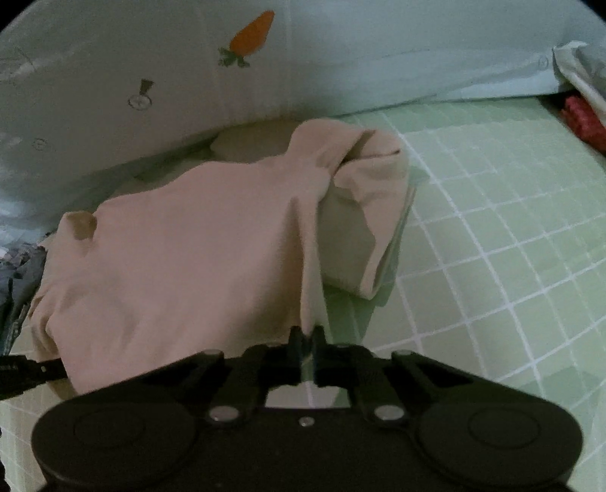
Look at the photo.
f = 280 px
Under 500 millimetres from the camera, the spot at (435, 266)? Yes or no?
Yes

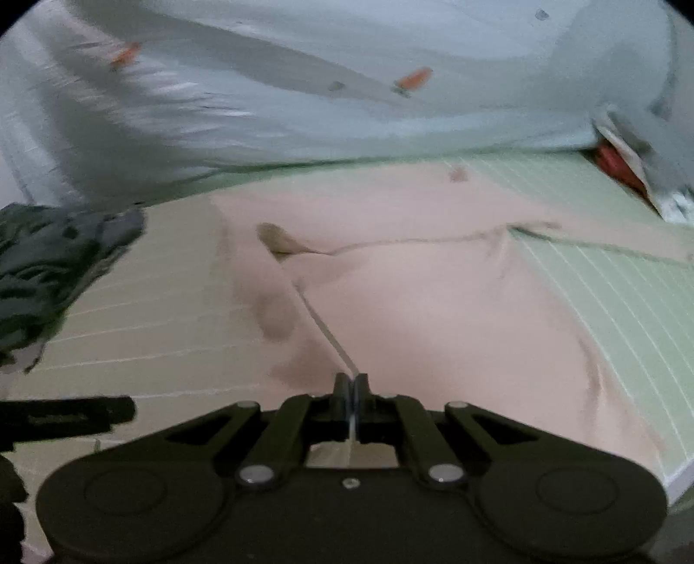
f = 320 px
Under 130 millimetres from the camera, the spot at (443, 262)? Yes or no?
No

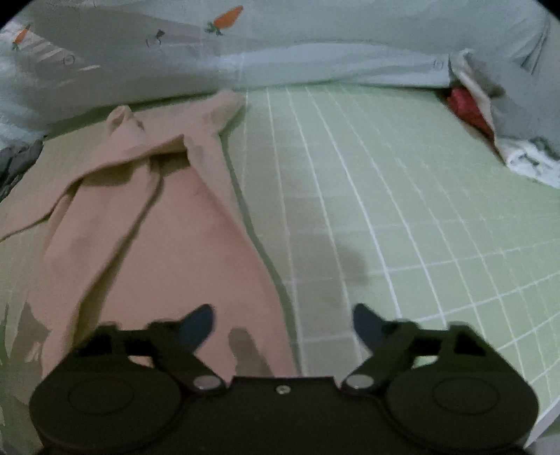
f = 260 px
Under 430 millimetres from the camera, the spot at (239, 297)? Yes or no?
Yes

